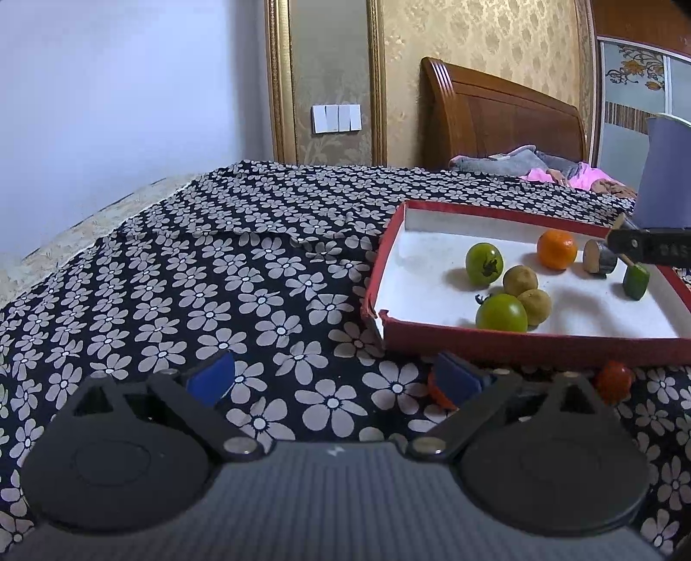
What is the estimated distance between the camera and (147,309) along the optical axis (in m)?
0.238

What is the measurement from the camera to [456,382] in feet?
0.351

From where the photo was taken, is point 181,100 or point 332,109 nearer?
point 181,100

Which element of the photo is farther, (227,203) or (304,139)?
(304,139)

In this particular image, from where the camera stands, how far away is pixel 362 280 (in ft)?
0.842

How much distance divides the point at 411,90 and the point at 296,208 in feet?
3.097

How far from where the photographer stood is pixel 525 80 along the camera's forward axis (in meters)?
1.375

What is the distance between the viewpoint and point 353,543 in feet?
0.120

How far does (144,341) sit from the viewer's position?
0.657ft

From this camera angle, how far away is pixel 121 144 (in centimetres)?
67.0

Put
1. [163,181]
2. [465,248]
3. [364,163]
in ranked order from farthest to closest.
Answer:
[364,163]
[163,181]
[465,248]

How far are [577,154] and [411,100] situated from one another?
166.9cm

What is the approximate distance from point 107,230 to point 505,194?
2.159ft

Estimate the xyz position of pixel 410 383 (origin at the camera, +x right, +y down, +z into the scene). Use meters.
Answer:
(0.043, 0.062, 0.173)

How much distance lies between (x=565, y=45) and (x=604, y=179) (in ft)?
4.054

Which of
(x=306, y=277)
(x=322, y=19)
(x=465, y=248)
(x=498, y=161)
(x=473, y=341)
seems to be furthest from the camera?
(x=498, y=161)

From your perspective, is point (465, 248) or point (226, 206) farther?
point (226, 206)

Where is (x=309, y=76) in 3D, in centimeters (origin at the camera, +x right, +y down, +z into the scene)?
(-7.7, -59.9, 83.4)

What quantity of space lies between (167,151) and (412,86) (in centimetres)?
90.3

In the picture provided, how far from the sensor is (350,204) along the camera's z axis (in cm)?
44.0

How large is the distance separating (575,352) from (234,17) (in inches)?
42.86

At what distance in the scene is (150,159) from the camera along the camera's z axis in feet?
2.444

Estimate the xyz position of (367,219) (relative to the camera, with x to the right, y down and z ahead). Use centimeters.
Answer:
(3.8, -6.6, 37.6)
